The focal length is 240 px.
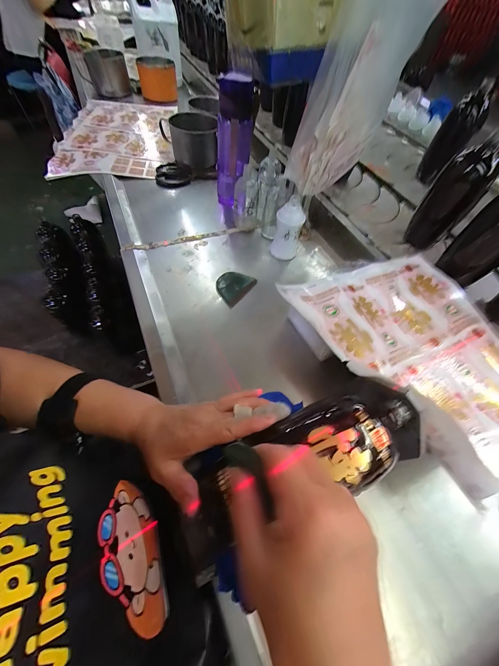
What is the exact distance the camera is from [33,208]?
147.7cm

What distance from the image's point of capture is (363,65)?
0.317m

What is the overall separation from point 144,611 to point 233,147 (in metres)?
0.679

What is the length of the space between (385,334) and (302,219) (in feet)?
0.847

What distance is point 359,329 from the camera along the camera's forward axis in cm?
36.3

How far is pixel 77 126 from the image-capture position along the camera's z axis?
27.11 inches

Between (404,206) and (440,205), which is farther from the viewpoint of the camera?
(404,206)

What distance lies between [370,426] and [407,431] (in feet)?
0.247

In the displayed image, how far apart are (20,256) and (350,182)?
1.642 m

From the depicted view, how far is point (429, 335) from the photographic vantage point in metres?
0.392

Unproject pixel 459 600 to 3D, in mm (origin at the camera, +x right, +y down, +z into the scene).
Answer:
(221, 283, 257)

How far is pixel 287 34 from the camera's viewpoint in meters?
0.298

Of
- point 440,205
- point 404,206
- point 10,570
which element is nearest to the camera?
point 10,570

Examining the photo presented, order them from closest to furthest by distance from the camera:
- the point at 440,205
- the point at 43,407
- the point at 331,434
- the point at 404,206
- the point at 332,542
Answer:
the point at 332,542, the point at 331,434, the point at 43,407, the point at 440,205, the point at 404,206

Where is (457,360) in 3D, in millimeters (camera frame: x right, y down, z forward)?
(313, 41, 367)

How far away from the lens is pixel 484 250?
417 millimetres

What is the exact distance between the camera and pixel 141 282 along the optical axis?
0.445m

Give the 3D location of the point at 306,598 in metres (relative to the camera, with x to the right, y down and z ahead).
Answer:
(0.024, 0.113, 0.104)

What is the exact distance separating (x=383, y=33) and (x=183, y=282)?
1.403ft

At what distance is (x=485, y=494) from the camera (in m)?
0.214

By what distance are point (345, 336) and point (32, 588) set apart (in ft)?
1.204

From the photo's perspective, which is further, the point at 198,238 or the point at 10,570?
the point at 198,238
